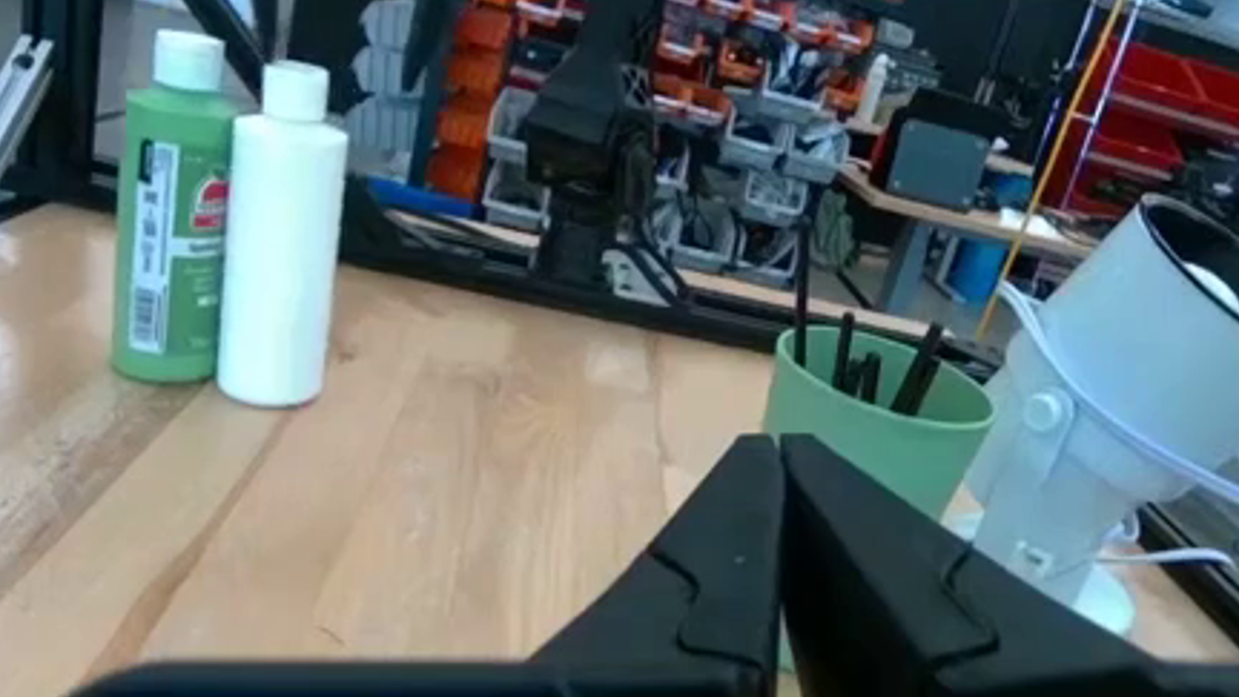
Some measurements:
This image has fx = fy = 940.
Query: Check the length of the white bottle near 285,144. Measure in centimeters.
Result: 16.3 cm.
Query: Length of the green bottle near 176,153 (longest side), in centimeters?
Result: 16.2 cm.
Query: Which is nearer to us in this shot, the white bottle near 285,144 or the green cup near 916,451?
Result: The green cup.
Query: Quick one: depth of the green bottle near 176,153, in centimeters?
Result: 39.9 cm.
